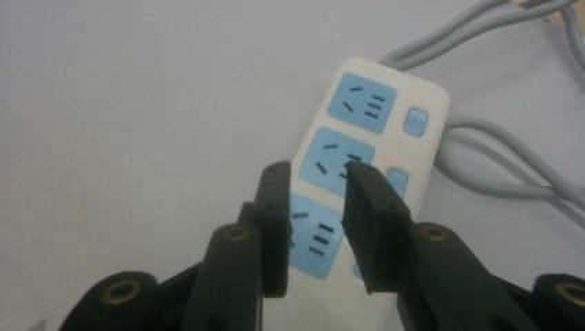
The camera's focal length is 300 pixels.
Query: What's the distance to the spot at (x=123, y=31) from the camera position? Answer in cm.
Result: Approx. 23.6 cm
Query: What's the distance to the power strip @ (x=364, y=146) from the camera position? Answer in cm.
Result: Approx. 16.6 cm
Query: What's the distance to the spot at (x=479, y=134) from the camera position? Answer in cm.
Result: Approx. 20.0 cm
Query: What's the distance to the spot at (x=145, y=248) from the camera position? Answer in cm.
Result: Approx. 17.5 cm
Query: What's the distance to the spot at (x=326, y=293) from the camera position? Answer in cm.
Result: Approx. 13.9 cm
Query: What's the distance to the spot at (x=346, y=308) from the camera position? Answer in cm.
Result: Approx. 13.7 cm
